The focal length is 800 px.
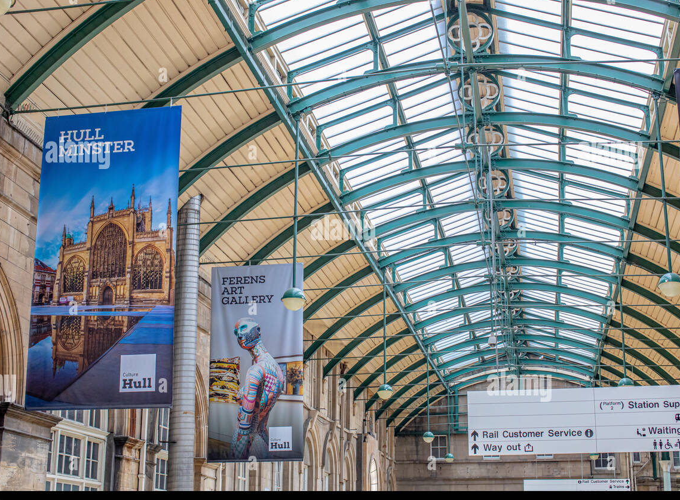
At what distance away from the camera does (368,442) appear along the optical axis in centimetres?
4500

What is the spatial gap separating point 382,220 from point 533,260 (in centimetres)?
722

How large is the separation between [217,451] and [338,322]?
16.8m

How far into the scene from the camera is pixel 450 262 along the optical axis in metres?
32.2

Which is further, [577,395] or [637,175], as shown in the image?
[637,175]

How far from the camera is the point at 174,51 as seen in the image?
16339mm

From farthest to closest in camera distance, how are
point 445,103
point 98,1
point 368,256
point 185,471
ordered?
point 368,256, point 445,103, point 185,471, point 98,1

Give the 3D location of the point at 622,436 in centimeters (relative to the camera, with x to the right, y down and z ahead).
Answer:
(644, 425, 1824)

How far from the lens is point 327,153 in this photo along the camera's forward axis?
2040cm

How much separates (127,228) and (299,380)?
6349mm

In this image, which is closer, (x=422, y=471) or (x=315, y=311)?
(x=315, y=311)

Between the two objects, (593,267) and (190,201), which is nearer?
(190,201)

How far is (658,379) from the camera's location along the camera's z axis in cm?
4212

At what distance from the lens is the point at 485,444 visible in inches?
758

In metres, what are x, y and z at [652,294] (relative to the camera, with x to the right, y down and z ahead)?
(11.90, 1.68, 30.47)

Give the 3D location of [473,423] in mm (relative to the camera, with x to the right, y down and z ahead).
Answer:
(3249, 4230, 19475)

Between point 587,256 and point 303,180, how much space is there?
1343 cm

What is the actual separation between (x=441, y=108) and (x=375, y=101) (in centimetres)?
210

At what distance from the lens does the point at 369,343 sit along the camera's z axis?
1538 inches

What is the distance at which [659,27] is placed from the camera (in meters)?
17.1

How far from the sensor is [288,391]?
17.0 m

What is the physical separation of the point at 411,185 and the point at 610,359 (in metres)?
22.8

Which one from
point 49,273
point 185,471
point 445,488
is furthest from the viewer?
point 445,488
